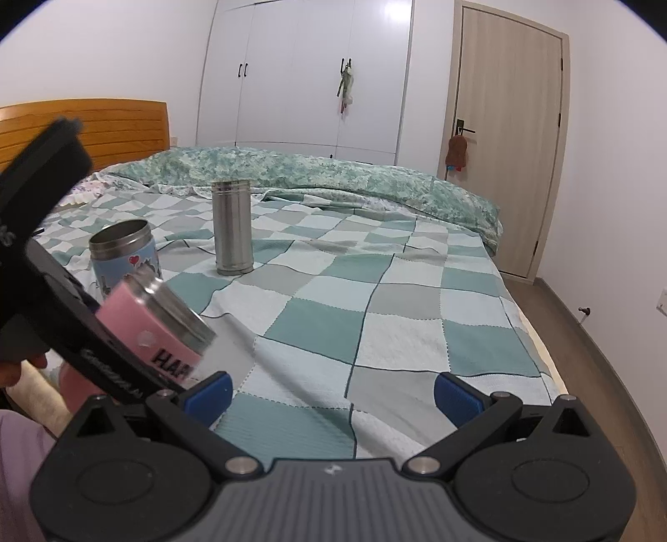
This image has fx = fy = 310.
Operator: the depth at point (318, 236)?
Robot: 0.71 meters
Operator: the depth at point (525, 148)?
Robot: 1.68 meters
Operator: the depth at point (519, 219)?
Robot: 1.91 meters
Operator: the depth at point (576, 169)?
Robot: 1.46 meters
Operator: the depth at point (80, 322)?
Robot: 0.09 meters
